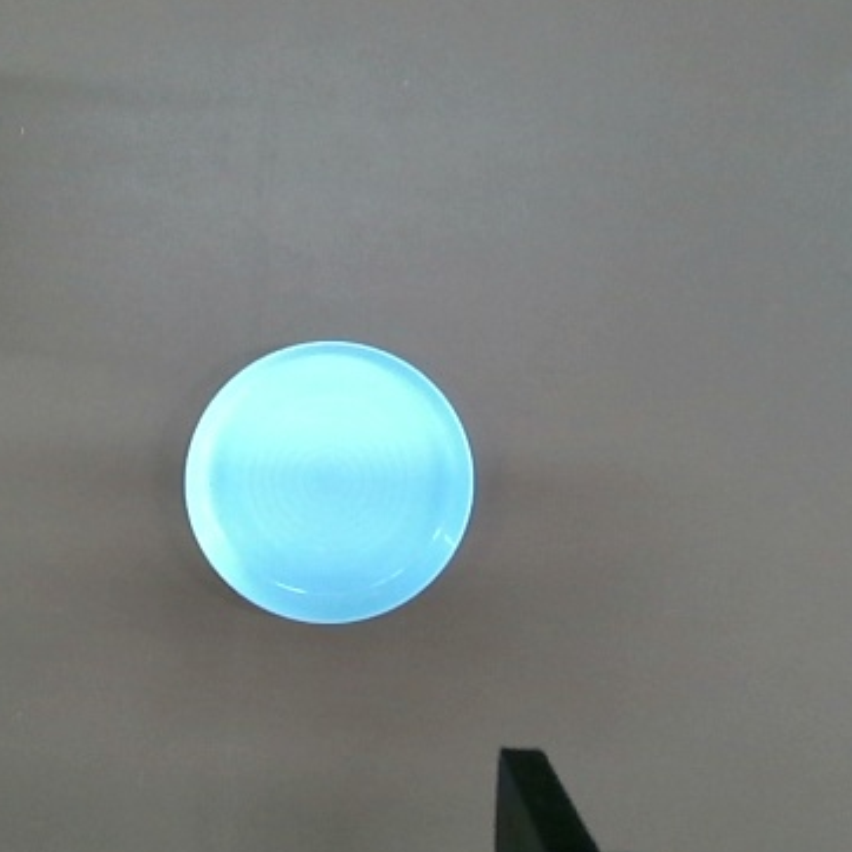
gripper has to go left to reach the pale blue plate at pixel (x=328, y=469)?
A) No B) Yes
A
The pale blue plate: how far in front of the fingers, along the direction the hand points?
A) 70 cm B) 27 cm C) 43 cm
C
